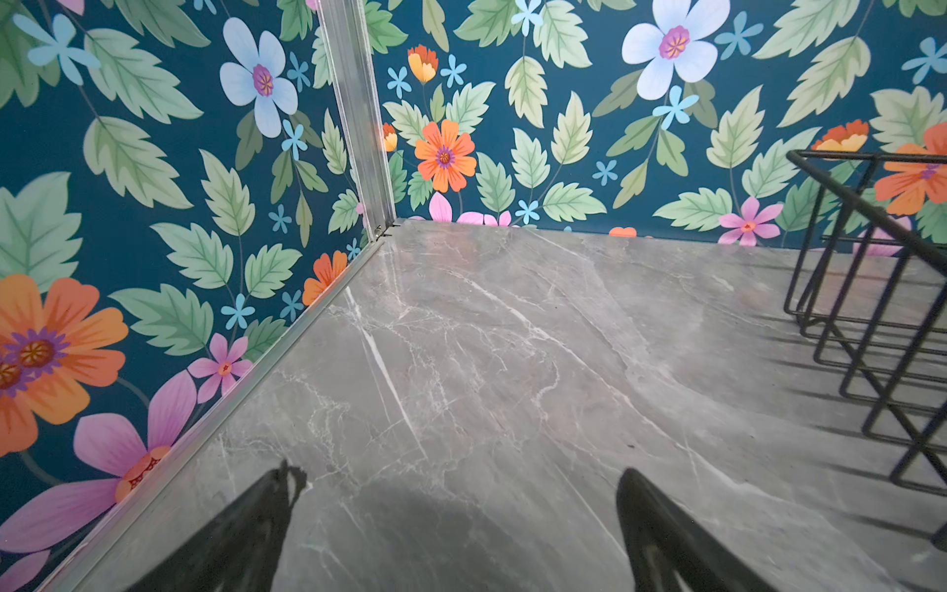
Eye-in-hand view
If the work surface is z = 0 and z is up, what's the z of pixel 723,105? It's 12.3 cm up.
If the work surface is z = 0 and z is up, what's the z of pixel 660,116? It's 11.4 cm up.
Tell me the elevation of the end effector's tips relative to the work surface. The tips are 9.8 cm up.
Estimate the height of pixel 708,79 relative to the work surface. Its height is 14.5 cm.
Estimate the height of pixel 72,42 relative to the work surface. Its height is 20.8 cm.
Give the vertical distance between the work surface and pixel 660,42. Its height is 17.6 cm.
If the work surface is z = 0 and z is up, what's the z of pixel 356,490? Its height is 0.0 cm.
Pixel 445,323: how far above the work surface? Its height is 0.0 cm.
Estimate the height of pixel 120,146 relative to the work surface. It's 15.4 cm up.
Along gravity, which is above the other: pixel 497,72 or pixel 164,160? It's pixel 497,72.
